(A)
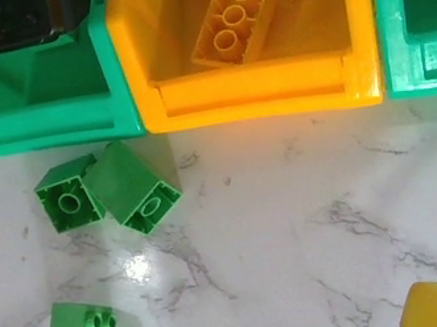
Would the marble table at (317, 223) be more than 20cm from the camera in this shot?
Yes

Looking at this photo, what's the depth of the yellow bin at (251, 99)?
About 25.8cm

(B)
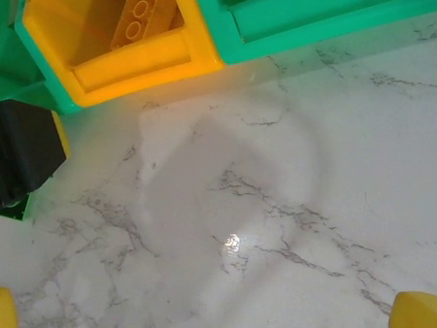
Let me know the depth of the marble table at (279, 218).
About 20.5cm

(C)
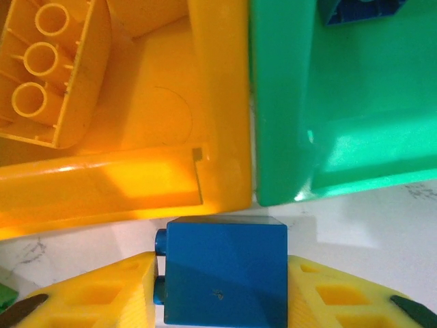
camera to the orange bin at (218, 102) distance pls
About 5.8cm

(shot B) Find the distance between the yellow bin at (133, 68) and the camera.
About 23.2cm

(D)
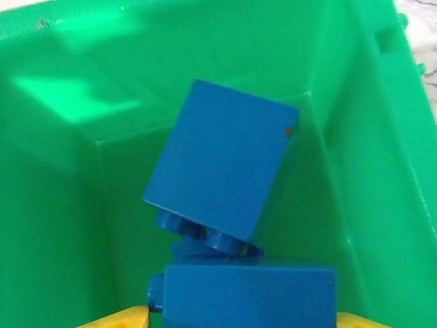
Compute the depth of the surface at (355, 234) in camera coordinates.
About 14.4cm

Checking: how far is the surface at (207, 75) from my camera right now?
About 14.0cm

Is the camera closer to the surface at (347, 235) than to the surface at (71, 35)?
No

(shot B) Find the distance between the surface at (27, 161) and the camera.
About 23.3cm

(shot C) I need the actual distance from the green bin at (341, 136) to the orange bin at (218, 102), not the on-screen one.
About 3.4cm

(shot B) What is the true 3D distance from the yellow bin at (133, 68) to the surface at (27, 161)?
About 8.8cm

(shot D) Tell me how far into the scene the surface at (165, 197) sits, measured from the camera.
About 10.2cm

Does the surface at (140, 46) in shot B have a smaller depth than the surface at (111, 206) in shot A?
Yes

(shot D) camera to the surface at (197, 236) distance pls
About 10.6cm

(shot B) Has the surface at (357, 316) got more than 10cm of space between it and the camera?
Yes

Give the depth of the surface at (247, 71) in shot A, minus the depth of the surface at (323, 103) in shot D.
10.3cm

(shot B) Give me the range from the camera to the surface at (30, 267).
About 30.5cm

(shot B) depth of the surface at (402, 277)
About 16.9cm

